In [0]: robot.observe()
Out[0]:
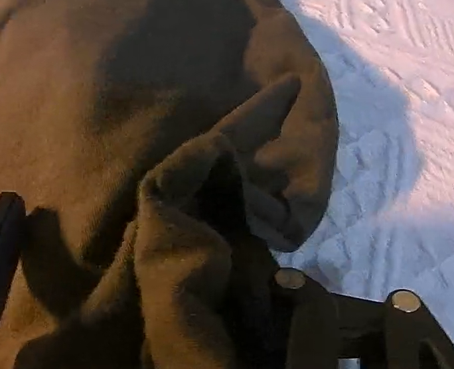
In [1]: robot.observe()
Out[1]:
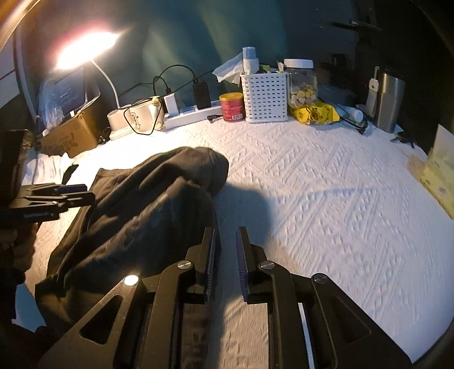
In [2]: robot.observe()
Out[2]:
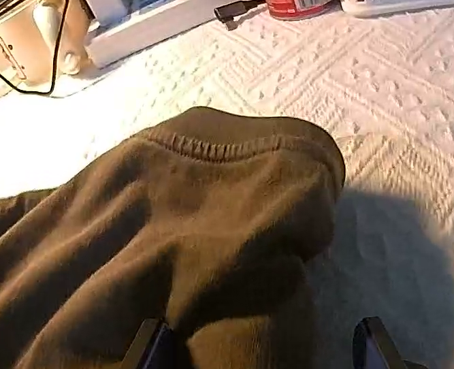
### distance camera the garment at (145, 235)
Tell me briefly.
It's roughly 15.3 cm from the lens.

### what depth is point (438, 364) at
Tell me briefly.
The camera is 11.1 cm from point (438, 364).

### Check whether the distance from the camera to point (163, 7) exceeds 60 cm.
no

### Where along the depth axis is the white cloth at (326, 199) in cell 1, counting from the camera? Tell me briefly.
20.9 cm.

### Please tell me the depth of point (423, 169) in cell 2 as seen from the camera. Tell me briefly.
Depth: 16.5 cm.

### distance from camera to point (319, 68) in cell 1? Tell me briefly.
36.7 cm, roughly.

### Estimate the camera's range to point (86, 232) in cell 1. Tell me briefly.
Somewhere near 16.3 cm.

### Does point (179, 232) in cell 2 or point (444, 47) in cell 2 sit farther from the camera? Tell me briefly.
Point (444, 47) in cell 2 is further.

